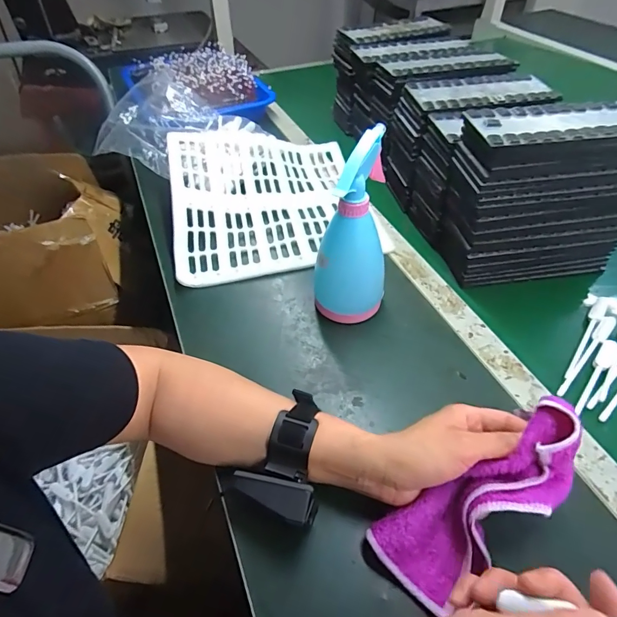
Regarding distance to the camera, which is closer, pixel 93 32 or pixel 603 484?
pixel 603 484

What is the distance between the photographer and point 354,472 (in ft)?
1.07

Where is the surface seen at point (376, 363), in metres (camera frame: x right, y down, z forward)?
(0.076, 0.061, 0.453)

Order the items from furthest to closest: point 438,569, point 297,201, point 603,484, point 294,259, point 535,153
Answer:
point 297,201, point 294,259, point 535,153, point 603,484, point 438,569

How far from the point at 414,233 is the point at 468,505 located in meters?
0.41

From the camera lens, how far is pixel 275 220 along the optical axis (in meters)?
0.62

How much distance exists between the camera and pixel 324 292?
48.9 centimetres

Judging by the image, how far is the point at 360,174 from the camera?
0.38 m

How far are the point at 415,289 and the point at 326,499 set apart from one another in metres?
0.28

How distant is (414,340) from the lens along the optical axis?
0.47 meters

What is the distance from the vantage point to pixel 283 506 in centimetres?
31.7

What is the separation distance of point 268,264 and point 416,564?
0.38m

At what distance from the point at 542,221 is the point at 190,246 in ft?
1.47

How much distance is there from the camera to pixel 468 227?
47.9 centimetres

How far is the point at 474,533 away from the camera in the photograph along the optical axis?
0.993ft

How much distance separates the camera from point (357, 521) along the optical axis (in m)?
0.34

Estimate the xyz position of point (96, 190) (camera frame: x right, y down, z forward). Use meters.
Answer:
(-0.438, -0.244, 0.839)

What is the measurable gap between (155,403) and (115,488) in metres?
0.41

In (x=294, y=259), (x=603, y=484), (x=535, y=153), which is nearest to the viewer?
(x=603, y=484)

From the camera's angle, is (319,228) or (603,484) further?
(319,228)

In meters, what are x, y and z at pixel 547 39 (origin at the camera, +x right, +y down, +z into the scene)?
(0.688, -0.776, 1.172)

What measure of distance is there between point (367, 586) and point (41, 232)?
2.340 feet
